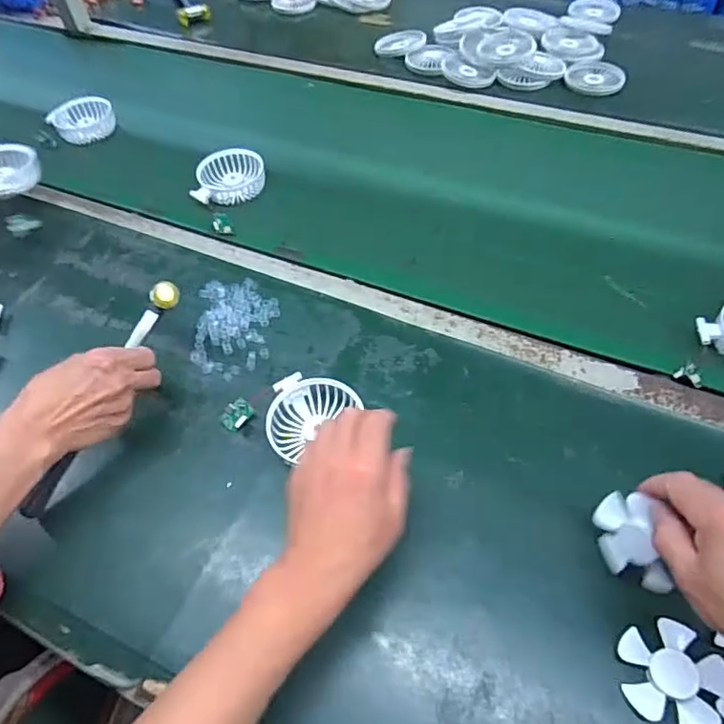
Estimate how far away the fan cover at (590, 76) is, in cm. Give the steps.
Edge pixels: (563, 76), (626, 81)
Actual size ≈ 10.0 cm
Apparent size = sqrt((626 - 563)^2 + (81 - 76)^2) = 63 px
Focal length ≈ 550 px
Distance from the camera = focal length * actual size / apparent size = 550 * 10.0 / 63 = 87.3 cm
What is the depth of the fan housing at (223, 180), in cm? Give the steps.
Edge pixels: (195, 176), (265, 176)
Actual size ≈ 9.7 cm
Apparent size = 265 - 195 = 70 px
Distance from the camera = focal length * actual size / apparent size = 550 * 9.7 / 70 = 76.2 cm
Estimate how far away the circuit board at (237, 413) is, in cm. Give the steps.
Edge pixels: (249, 402), (224, 427)
Actual size ≈ 3.4 cm
Apparent size = sqrt((249 - 224)^2 + (427 - 402)^2) = 35 px
Distance from the camera = focal length * actual size / apparent size = 550 * 3.4 / 35 = 53.4 cm
